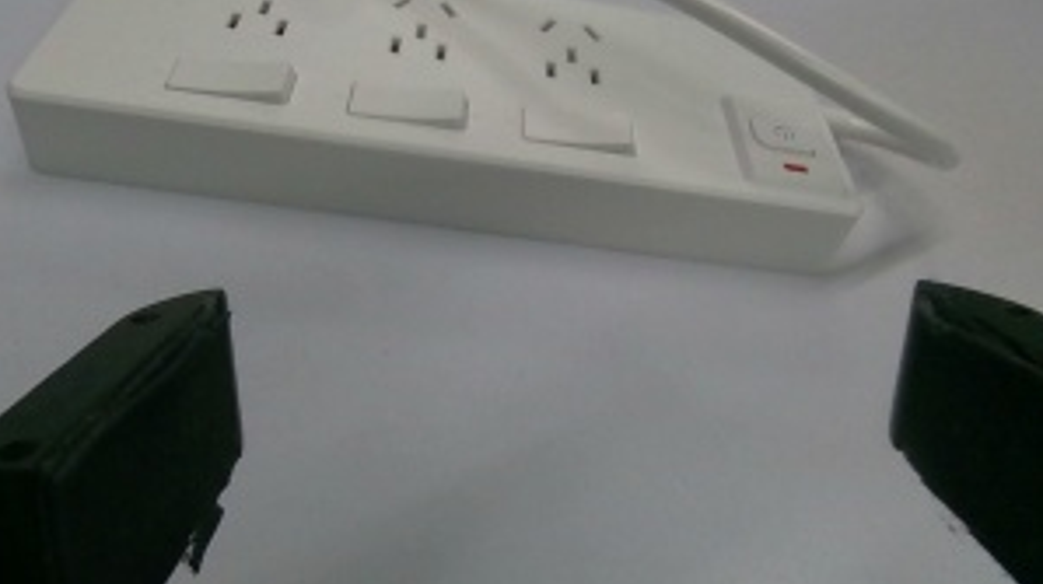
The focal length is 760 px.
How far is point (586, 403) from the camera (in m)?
0.172
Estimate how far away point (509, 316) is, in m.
0.186
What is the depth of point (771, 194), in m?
0.194
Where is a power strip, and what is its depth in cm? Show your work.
Location: (253, 75)
Edge pixels: (38, 44), (836, 151)
Size in pixels = sqrt((836 - 38)**2 + (151 - 44)**2) = 805 px
Real size ~ 20.9 cm
Depth = focal length * real size / size in pixels = 760 * 20.9 / 805 = 19.7 cm
